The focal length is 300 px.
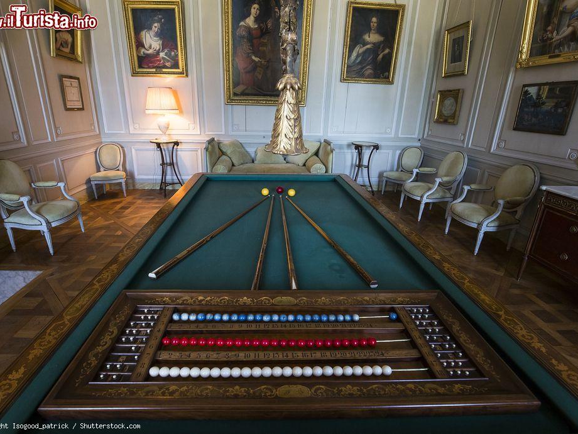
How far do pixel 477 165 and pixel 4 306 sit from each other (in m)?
5.09

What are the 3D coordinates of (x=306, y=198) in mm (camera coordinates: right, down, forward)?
(135, -143, 2300)

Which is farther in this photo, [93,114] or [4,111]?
[93,114]

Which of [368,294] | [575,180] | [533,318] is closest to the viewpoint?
[368,294]

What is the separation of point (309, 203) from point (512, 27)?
10.9ft

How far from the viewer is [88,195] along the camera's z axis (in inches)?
183

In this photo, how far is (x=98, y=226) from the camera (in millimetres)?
3595

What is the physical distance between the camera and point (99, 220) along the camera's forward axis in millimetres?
3789

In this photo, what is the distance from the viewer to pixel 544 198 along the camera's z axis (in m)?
2.51

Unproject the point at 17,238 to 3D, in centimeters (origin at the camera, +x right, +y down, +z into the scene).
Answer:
(-297, 24, 321)

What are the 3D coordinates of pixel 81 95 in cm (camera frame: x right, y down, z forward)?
(-314, -184, 445)

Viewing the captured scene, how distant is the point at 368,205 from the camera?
2.01 m

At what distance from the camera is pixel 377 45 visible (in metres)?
4.79

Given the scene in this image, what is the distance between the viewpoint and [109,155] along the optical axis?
4.81m

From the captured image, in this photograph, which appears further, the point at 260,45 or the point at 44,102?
the point at 260,45

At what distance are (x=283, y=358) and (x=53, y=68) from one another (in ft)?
16.2

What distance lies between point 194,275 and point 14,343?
153 cm

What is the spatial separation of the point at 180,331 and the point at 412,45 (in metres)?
5.56

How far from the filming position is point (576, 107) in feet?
9.28

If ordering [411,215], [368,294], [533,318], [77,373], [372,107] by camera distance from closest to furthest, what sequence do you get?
1. [77,373]
2. [368,294]
3. [533,318]
4. [411,215]
5. [372,107]

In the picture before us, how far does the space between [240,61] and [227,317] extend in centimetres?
469

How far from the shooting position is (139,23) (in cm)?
445

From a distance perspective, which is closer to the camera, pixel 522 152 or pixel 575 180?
pixel 575 180
